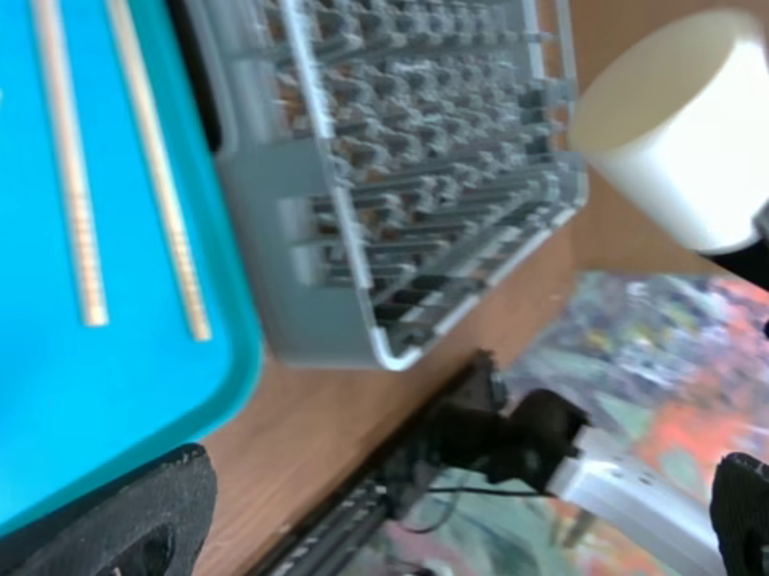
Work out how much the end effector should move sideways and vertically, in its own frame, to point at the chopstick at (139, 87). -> left: 7.5 in, then up: 1.7 in
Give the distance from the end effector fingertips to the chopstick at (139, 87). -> 12.6 in
